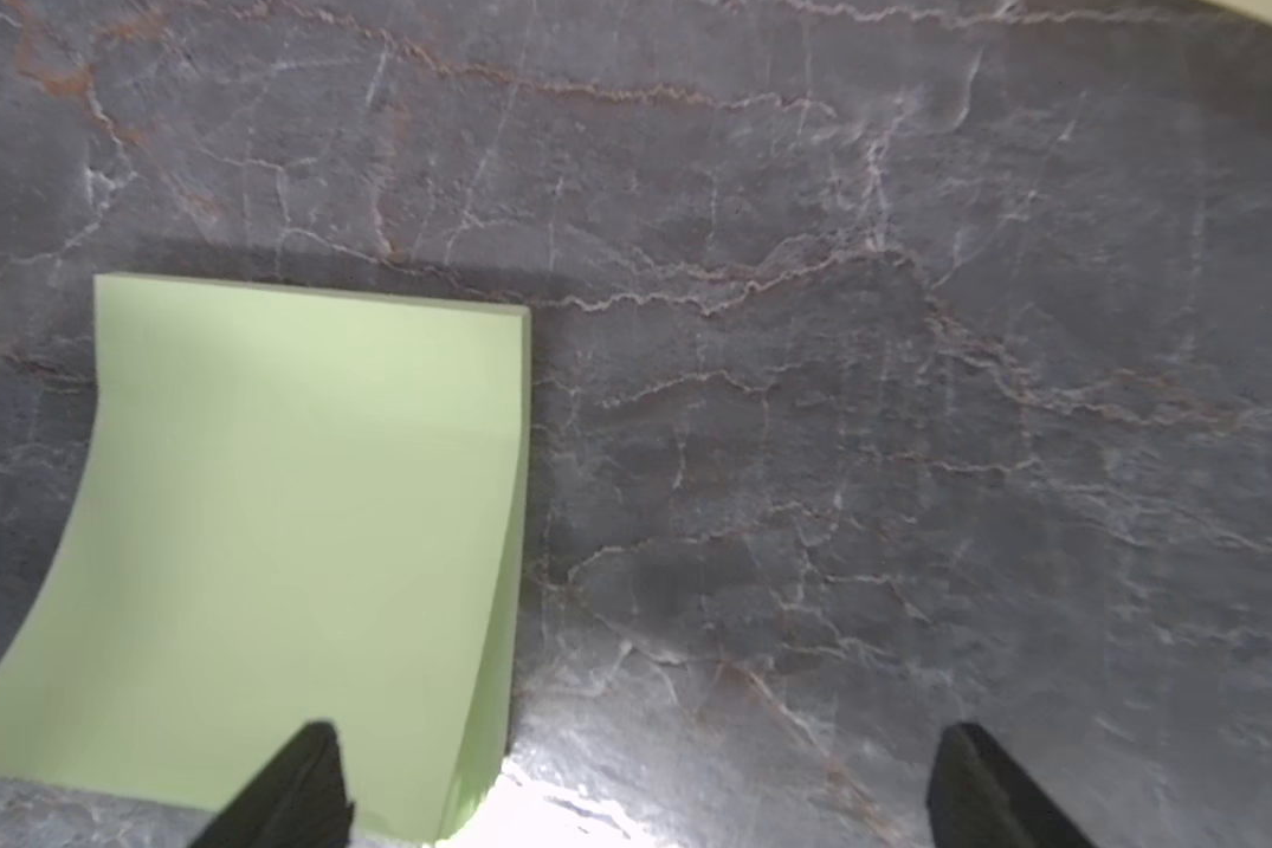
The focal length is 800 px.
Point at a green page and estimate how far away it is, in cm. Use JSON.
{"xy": [284, 570], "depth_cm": 14.1}
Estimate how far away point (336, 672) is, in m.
0.137
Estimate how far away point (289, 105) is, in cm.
14.7
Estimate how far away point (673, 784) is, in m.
0.136
